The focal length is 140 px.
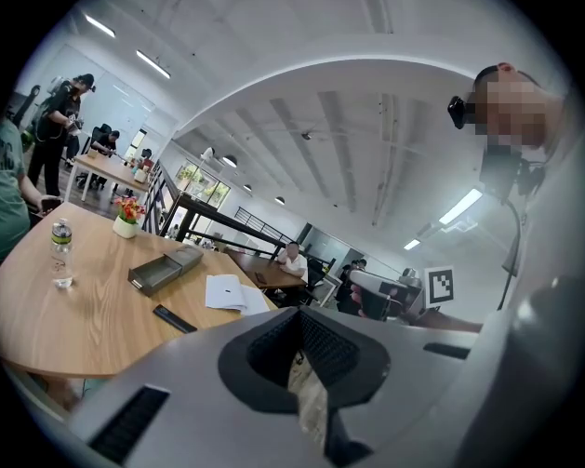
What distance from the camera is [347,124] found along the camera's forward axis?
223.7cm

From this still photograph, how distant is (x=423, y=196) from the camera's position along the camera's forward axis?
244.1 cm

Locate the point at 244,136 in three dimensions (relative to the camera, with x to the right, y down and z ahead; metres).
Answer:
(-1.706, -3.441, 4.238)

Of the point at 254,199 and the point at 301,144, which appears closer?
the point at 301,144

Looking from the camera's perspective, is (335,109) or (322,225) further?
(322,225)

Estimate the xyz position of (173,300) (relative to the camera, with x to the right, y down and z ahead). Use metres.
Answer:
(-0.447, 0.250, 0.405)

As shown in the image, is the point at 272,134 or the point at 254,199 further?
the point at 254,199

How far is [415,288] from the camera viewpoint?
0.577ft

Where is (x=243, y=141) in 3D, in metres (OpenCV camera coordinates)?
(-1.839, -3.434, 4.549)

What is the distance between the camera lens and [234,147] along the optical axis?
5.019m

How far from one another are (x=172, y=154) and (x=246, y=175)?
3605 mm

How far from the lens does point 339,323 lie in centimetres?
7.7

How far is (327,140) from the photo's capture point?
291.0 centimetres

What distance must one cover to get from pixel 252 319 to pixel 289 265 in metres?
2.074

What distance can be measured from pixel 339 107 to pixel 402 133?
1.199 metres

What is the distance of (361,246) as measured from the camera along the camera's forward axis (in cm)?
553.2

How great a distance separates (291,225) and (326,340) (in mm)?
6518

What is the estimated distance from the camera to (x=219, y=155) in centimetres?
562.8

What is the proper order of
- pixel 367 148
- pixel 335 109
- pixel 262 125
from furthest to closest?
pixel 262 125
pixel 367 148
pixel 335 109

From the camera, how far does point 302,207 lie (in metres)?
6.464

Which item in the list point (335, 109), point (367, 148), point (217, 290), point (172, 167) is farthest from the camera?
point (172, 167)

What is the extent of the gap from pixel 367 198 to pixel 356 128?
2.488 meters

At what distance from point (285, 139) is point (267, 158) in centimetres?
159.7
